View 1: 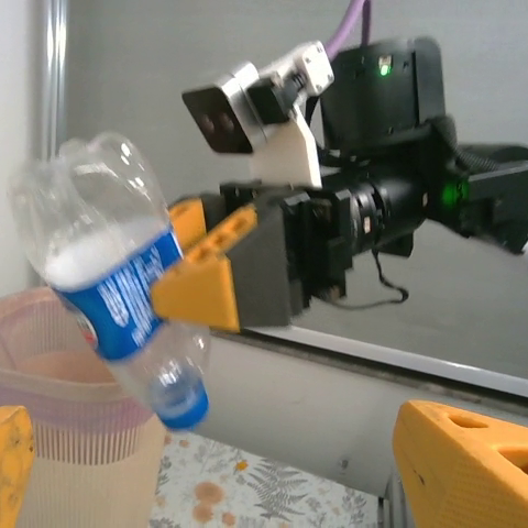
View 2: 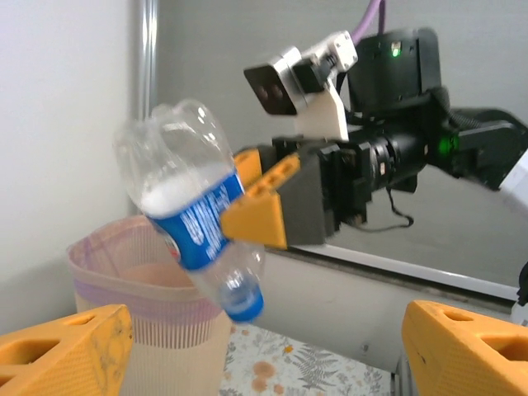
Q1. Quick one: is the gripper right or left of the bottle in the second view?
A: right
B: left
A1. A

